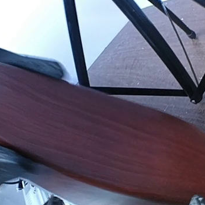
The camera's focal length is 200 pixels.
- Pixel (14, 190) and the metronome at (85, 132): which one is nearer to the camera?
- The metronome at (85, 132)
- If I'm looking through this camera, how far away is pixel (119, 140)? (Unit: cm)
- About 11.4cm
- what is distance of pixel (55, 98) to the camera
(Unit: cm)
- About 11.0cm
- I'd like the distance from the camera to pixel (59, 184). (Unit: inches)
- About 4.2in
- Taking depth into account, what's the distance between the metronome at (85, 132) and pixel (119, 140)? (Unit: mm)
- About 22mm
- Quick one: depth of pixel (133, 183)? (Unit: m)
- About 0.110m
